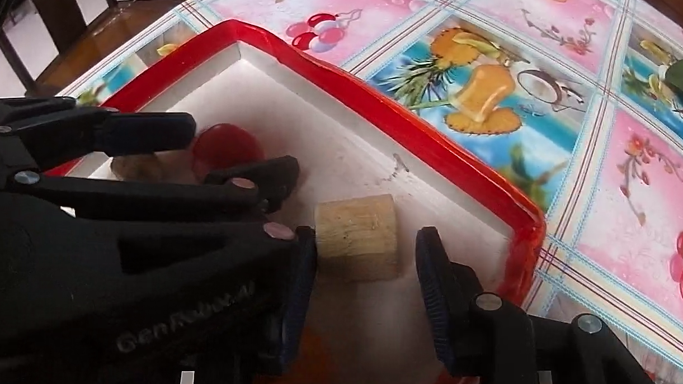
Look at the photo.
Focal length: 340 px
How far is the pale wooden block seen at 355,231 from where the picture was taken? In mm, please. 105 mm.
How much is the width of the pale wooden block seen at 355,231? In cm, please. 2.5 cm.
